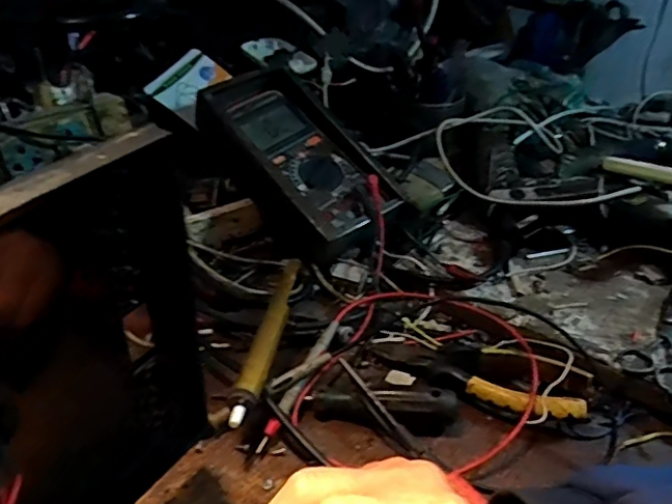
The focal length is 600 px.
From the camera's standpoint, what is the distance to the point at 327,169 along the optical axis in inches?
22.84

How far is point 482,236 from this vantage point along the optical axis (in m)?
0.585

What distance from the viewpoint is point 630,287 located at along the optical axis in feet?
1.682

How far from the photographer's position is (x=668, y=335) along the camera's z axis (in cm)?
45.7

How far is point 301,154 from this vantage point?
58.4cm

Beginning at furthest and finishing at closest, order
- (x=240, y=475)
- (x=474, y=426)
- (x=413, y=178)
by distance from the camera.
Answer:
(x=413, y=178) > (x=474, y=426) > (x=240, y=475)

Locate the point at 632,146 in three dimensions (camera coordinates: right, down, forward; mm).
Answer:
(329, -117, 663)

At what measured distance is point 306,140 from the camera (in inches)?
23.52

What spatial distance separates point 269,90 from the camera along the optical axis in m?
0.609

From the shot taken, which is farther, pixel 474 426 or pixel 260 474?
pixel 474 426

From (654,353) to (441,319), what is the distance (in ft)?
0.529

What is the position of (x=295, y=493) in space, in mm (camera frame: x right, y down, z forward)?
(-16, 92, 227)

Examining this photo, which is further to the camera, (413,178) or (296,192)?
(413,178)

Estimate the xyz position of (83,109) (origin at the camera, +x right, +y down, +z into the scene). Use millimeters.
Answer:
(-226, -128, 535)

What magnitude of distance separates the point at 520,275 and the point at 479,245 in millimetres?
63

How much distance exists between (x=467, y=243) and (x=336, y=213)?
13.3 cm

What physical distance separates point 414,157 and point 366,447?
15.36 inches

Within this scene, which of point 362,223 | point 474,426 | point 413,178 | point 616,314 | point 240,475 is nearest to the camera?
point 240,475

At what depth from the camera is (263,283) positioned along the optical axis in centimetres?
55.3

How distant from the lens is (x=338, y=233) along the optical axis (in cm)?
52.7

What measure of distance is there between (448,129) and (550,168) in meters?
0.122

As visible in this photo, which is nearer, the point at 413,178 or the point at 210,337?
the point at 210,337

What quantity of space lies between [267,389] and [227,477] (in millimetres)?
62
